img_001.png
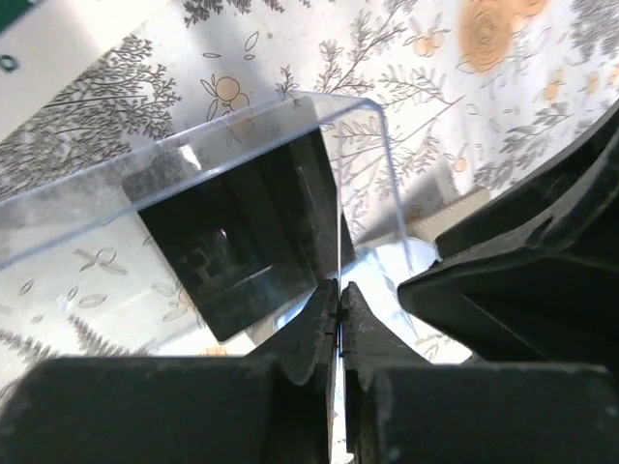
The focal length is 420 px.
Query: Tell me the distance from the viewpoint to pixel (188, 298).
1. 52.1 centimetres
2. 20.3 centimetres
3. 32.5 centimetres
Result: 2.
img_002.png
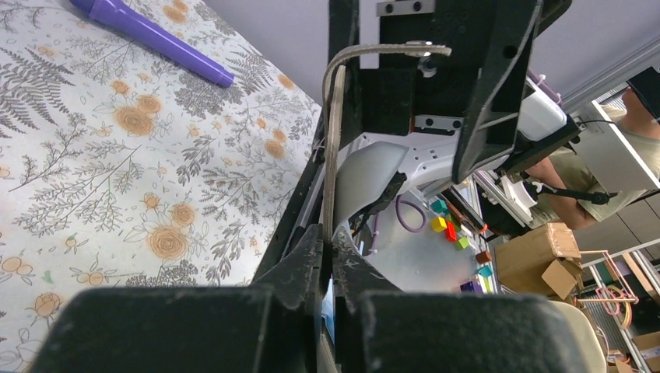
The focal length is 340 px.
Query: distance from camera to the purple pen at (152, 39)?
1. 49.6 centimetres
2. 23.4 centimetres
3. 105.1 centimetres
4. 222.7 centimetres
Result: 1.
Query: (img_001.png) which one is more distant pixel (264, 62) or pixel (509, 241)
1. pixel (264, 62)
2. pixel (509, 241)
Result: 1.
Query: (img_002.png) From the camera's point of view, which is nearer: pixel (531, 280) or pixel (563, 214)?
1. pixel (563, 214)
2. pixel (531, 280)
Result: 1.
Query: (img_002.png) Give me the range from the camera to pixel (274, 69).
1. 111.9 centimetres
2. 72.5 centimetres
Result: 2.
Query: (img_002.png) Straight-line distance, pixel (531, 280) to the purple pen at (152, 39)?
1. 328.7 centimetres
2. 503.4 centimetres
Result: 1.
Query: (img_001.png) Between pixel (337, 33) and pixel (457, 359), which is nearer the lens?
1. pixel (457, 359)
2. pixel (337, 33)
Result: 2.
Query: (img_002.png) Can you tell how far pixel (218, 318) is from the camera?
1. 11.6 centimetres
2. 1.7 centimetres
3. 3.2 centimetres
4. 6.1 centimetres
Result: 3.
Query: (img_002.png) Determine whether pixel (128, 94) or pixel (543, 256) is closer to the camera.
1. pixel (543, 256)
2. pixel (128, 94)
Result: 2.
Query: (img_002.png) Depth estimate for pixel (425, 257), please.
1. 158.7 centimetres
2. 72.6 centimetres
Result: 2.
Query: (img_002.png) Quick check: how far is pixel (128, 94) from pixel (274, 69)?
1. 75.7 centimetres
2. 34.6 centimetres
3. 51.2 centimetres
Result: 2.
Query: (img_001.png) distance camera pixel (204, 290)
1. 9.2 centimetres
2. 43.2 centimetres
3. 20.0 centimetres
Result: 3.
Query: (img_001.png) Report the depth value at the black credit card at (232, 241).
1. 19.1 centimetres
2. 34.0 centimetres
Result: 1.
